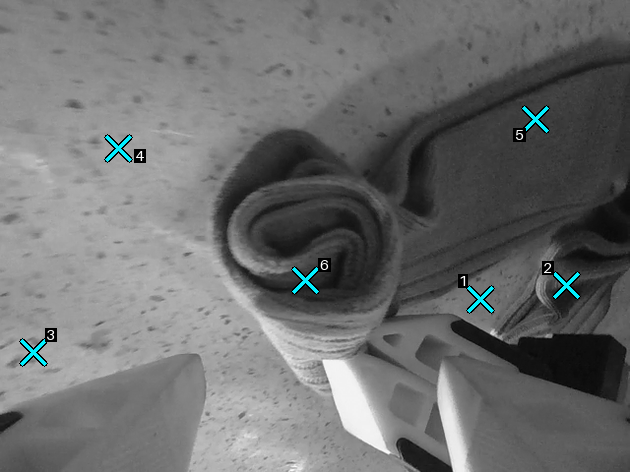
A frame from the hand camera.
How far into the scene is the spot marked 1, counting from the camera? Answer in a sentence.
The distance between the lens and the spot marked 1 is 21.1 centimeters.
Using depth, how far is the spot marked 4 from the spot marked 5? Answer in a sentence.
distance from the spot marked 4 to the spot marked 5 is roughly 14.2 centimeters
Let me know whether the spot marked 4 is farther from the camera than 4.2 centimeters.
Yes
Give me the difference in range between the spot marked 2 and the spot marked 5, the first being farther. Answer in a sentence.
From the camera, the spot marked 2 is more distant than the spot marked 5 by 6.7 centimeters.
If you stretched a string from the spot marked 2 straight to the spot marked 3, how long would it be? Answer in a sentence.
The straight-line distance between the spot marked 2 and the spot marked 3 is 24.6 centimeters.
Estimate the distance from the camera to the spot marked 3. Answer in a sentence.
The range from the camera to the spot marked 3 is 12.2 centimeters.
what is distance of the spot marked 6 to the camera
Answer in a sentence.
The estimated depth of the spot marked 6 from the camera is 10.2 centimeters.
